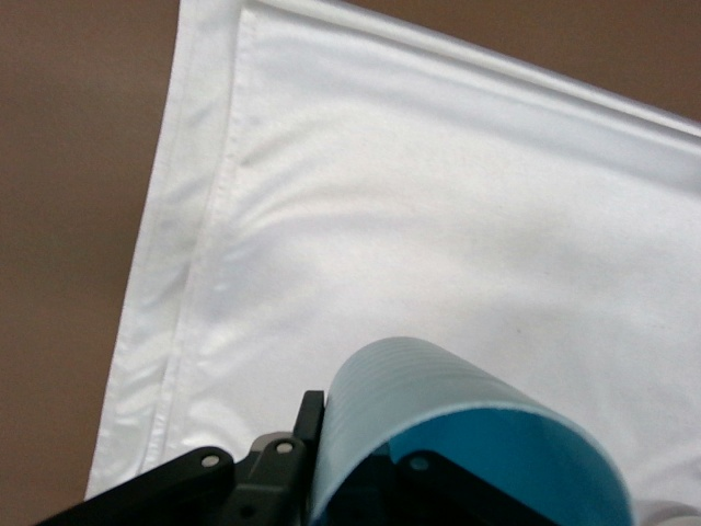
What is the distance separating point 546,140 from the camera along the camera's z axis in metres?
0.284

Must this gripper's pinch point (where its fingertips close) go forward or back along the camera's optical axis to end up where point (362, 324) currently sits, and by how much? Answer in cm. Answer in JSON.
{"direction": "forward", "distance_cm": 14.9}

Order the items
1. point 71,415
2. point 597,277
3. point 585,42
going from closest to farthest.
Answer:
point 585,42, point 597,277, point 71,415

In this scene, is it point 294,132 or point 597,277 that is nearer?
point 294,132

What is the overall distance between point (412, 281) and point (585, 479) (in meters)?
0.183

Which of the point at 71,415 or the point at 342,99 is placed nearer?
the point at 342,99

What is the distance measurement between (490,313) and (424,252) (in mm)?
68

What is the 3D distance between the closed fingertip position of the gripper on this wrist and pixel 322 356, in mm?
155

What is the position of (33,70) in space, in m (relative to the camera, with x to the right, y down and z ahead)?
(-0.209, -0.129, 0.275)

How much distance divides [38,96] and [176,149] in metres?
0.095

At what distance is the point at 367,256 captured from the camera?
302 millimetres

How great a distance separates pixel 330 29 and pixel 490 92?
11.1 centimetres

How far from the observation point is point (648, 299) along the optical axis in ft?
1.017

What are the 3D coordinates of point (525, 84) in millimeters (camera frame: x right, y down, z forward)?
(112, -119, 275)

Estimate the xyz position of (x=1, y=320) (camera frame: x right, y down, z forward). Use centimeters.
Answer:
(-26.1, 3.9, 31.2)

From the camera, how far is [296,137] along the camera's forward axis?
0.283m

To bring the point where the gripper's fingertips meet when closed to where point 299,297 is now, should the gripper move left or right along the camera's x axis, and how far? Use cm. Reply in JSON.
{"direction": "left", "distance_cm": 2.9}

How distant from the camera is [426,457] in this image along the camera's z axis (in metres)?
0.112

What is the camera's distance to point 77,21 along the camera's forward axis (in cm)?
26.9

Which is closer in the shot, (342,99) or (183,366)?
(342,99)

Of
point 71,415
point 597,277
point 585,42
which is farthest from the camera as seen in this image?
point 71,415

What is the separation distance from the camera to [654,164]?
28.8 cm

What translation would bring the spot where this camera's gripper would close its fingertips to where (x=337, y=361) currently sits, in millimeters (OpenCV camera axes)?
(-2, 8, 156)

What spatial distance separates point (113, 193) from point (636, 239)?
37.0 cm

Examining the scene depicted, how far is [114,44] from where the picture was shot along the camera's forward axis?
27.2cm

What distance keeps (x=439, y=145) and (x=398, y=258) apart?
0.082 m

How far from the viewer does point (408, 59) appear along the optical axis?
0.271 meters
